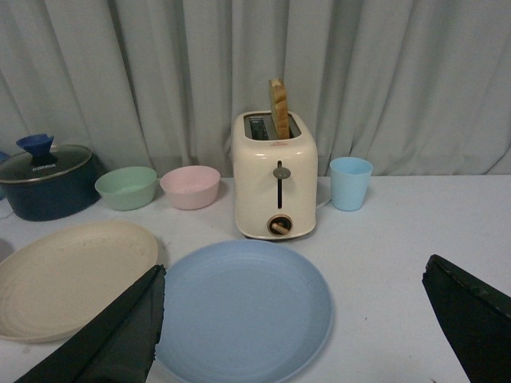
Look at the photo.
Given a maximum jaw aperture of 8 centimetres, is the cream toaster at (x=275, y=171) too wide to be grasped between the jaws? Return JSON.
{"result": true}
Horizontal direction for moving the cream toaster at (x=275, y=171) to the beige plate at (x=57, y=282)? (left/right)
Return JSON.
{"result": "left"}
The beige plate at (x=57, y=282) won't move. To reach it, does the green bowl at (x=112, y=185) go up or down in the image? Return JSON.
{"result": "down"}
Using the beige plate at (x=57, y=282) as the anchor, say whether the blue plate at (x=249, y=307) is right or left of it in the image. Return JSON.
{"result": "right"}
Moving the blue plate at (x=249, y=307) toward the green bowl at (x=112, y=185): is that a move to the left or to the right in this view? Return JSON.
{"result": "left"}
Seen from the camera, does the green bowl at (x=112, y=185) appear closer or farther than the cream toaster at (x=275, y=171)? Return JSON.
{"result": "farther"}
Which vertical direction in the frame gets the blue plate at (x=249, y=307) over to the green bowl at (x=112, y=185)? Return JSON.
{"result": "up"}
